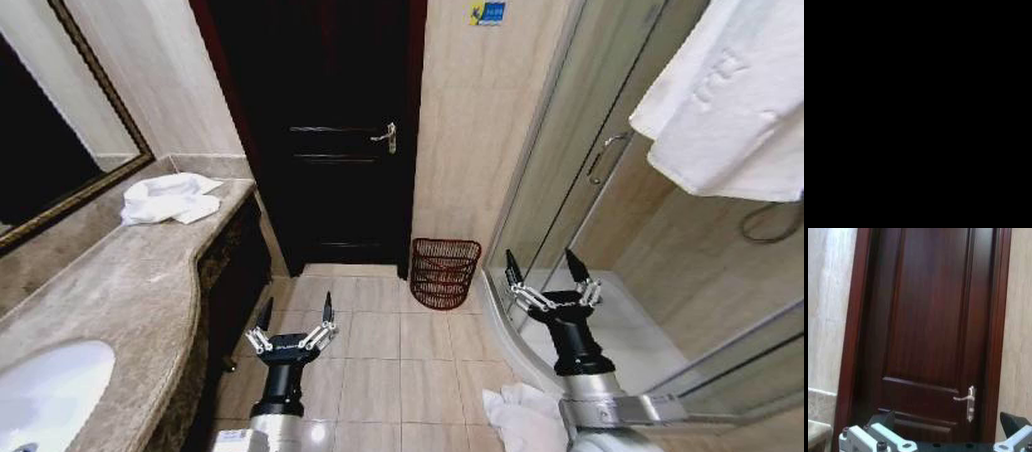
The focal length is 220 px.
Input: Is point [821, 423] less than 200 centimeters from the camera?
Output: Yes
Input: Please report the distance between the lens and point [938, 423]. Give it in centimeters. Roughly is fine.
Output: 114 centimeters
Input: Need depth of point [816, 238] from the camera. Give it in centimeters. Roughly is fine.
Output: 120 centimeters
Input: what is distance of point [828, 246] to the camera
Give it in centimeters. Roughly is fine.
Output: 119 centimeters
Input: How far does point [938, 423] sit from point [816, 238]? Give it in centimeters. Roughly is fine.
Output: 96 centimeters
Input: Estimate depth: point [885, 360]. Give it in centimeters. Roughly is fine.
Output: 121 centimeters
Input: Give an estimate of the distance between point [897, 255] and point [902, 423]. Give it in centimeters. Roughly is fine.
Output: 69 centimeters
